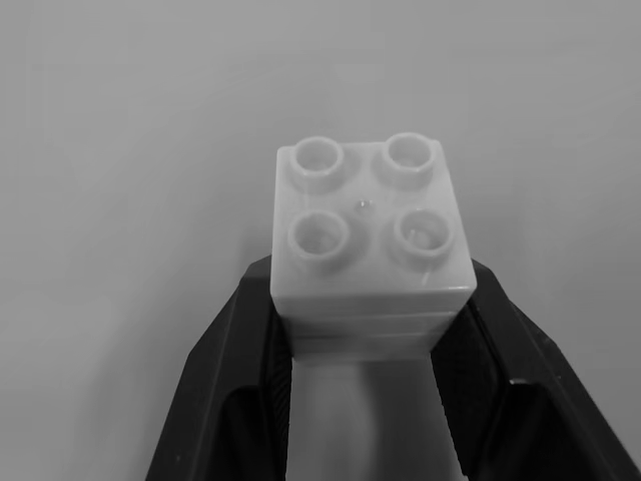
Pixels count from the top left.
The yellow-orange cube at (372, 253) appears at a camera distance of 0.066m.
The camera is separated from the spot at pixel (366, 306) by 0.066m.
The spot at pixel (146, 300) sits 0.105m from the camera.
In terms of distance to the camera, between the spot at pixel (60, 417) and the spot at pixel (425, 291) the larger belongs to the spot at pixel (60, 417).
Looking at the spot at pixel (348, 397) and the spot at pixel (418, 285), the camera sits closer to the spot at pixel (418, 285).
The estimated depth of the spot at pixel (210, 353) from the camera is 0.062m.
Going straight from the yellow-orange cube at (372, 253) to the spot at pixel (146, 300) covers 0.068m.
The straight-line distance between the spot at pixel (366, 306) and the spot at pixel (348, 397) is 0.032m.
